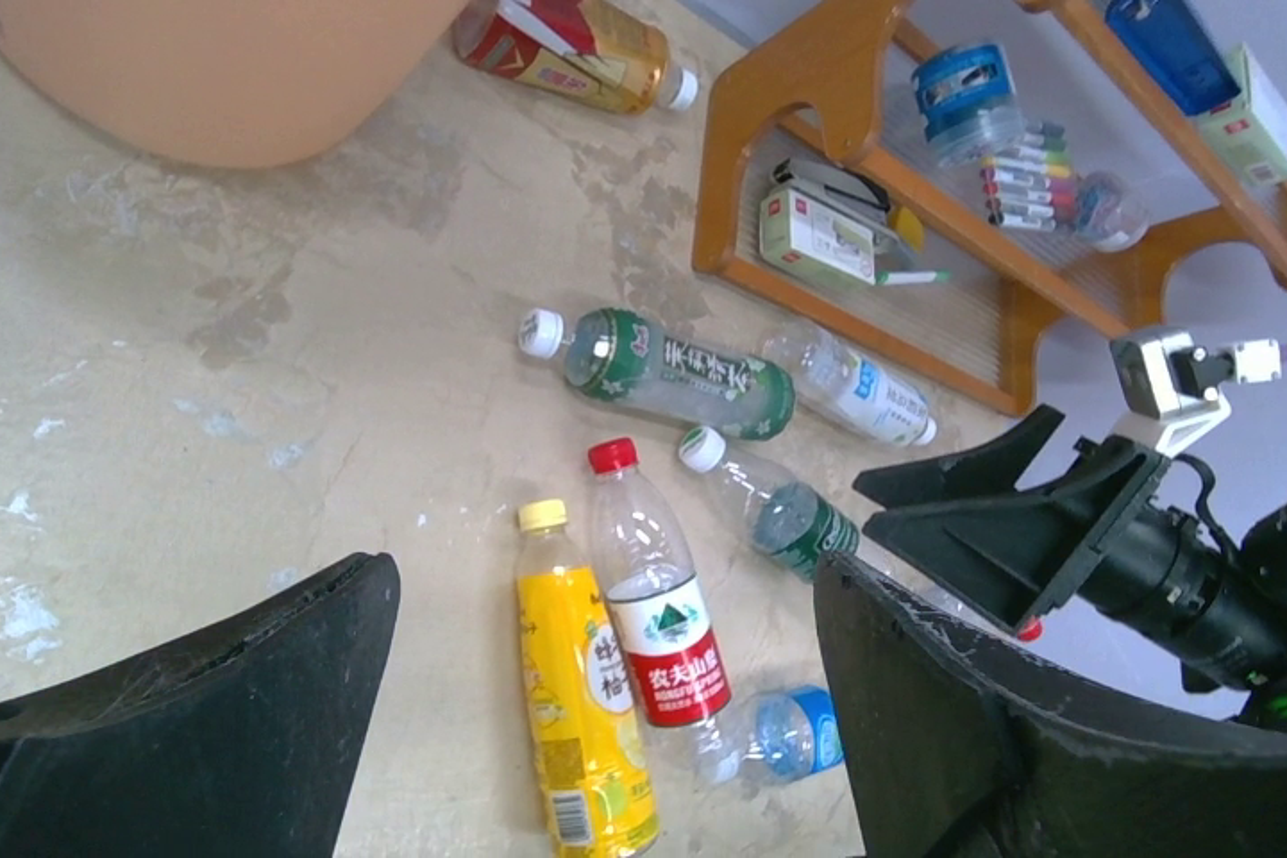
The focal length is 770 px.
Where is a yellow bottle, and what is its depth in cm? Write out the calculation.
Position in the image: (590, 760)
Opposite edges: (525, 691), (625, 670)
Size in pixels = √((625 - 525)² + (691 - 670)²) = 102 px
Real size ≈ 6.2 cm
Distance from the camera = focal length · real size / size in pixels = 770 · 6.2 / 102 = 46.8 cm
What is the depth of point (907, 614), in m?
0.107
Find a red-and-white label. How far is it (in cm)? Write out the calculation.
Position in the image: (671, 647)
Opposite edges: (654, 595), (693, 721)
Size in pixels = √((693 - 654)² + (721 - 595)²) = 132 px
Real size ≈ 8.8 cm
Distance from the camera = focal length · real size / size in pixels = 770 · 8.8 / 132 = 51.3 cm
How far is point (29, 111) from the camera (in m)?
0.376
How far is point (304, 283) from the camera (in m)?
0.445
